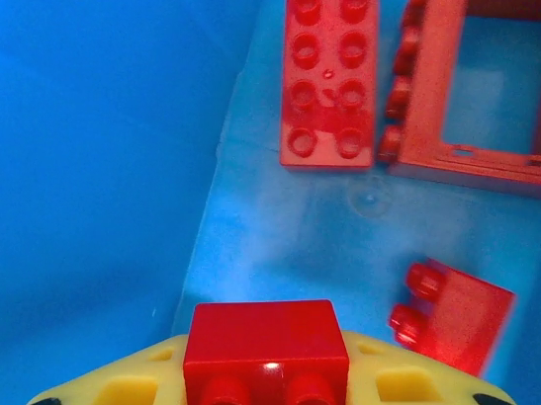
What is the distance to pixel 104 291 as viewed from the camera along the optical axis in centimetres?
10.5

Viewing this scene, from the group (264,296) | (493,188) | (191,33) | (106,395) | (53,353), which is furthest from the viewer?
(264,296)

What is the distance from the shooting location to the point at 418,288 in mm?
123

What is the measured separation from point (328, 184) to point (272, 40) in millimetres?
62

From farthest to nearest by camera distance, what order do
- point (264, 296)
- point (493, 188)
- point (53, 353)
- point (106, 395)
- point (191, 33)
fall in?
point (264, 296) → point (493, 188) → point (191, 33) → point (53, 353) → point (106, 395)

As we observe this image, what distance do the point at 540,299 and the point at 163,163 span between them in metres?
0.136

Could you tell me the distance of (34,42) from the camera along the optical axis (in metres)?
0.064

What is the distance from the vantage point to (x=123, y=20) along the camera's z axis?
3.27 inches

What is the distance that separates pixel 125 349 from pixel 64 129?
0.262 feet

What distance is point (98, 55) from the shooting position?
7.9cm

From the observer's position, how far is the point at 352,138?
13.2cm

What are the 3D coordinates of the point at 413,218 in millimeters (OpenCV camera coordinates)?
(54, 6, 146)

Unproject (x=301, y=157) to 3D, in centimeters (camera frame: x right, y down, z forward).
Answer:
(1.1, -1.6, 13.5)

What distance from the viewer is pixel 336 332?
0.244ft

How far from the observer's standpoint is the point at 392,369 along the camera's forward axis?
0.233 feet

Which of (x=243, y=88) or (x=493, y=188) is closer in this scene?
(x=493, y=188)

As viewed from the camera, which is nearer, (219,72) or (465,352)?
(465,352)

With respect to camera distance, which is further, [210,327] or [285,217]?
[285,217]

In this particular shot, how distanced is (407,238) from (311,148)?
0.171 feet

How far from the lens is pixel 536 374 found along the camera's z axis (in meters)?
0.127

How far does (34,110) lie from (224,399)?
6.0cm

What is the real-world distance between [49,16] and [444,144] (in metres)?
0.105

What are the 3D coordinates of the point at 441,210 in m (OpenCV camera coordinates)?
(0.064, 0.003, 0.145)
